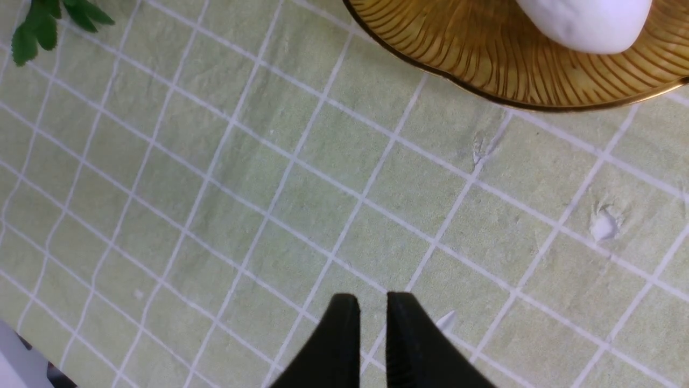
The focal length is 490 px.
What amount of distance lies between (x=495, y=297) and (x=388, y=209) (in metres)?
0.074

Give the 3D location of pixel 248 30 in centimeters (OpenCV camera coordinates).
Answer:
(-6.4, -10.3, 29.3)

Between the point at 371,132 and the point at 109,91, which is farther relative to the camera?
the point at 109,91

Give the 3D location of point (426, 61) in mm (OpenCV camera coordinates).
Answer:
(33, -67, 230)

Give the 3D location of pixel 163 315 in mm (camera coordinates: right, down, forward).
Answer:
(-129, 76, 331)

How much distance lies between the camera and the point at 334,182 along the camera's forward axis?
284 millimetres

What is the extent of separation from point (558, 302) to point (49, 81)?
14.25 inches

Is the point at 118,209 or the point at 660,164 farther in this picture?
the point at 118,209

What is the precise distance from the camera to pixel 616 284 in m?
0.244

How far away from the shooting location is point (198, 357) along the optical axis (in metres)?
0.325

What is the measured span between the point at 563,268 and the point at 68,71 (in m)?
0.342

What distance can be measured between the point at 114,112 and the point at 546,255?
286 millimetres

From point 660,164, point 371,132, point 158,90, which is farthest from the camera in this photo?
point 158,90

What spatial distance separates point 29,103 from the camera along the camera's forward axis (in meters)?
0.355

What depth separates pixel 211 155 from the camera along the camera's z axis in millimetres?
309

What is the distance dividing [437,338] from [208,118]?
0.254 metres

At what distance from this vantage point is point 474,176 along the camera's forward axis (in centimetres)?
26.0

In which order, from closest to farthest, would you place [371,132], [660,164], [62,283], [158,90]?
[660,164], [371,132], [158,90], [62,283]

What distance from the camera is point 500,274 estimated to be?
26.0 centimetres

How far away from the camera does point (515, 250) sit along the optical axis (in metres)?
0.257

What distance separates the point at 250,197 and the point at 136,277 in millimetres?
106

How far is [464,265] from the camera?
26.6 cm

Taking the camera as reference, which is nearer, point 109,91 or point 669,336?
point 669,336
